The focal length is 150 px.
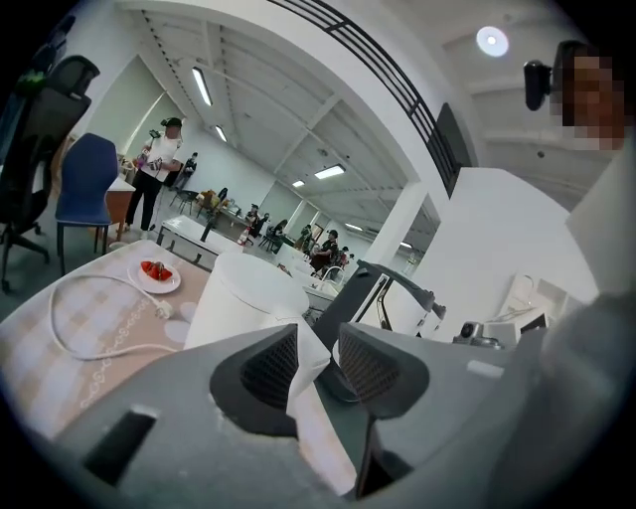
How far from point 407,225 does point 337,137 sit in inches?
73.02

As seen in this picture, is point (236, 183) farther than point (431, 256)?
Yes

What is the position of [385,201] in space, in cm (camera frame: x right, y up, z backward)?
(159.4, 120.6, -333.4)

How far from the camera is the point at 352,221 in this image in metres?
4.778

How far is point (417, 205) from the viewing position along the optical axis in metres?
1.765

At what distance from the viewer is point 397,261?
4.589 m

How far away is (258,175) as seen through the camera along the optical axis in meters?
4.737

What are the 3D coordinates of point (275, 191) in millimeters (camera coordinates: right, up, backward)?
(-1448, 2036, -4774)

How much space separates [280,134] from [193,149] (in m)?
3.418

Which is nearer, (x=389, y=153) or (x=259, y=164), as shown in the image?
(x=389, y=153)

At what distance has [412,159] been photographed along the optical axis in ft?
4.955

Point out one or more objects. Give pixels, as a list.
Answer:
- kettle (239, 297)

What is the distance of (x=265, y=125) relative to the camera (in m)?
2.769

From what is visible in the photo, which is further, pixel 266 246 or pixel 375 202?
pixel 266 246

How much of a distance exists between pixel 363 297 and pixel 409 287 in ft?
1.189

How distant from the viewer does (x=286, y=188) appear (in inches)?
191.11

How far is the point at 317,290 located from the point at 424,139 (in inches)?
109.16

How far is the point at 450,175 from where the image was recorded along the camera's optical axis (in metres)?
2.218
